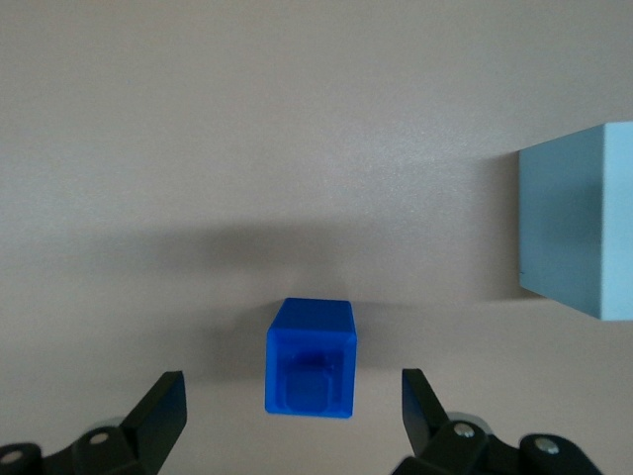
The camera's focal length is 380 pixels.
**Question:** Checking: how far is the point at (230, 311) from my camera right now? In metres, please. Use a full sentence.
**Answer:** The point at (230, 311) sits 0.259 m from the camera.

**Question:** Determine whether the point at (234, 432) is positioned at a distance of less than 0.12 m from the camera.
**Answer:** No

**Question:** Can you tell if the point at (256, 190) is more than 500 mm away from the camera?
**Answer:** No

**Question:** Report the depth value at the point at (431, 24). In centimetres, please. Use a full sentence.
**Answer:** The z-distance from the camera to the point at (431, 24) is 24.1 cm.

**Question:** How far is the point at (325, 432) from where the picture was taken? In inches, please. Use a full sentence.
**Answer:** Along the camera's viewing axis, the point at (325, 432) is 10.3 in out.

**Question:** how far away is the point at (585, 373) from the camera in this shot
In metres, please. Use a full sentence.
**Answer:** The camera sees the point at (585, 373) at a depth of 0.253 m.

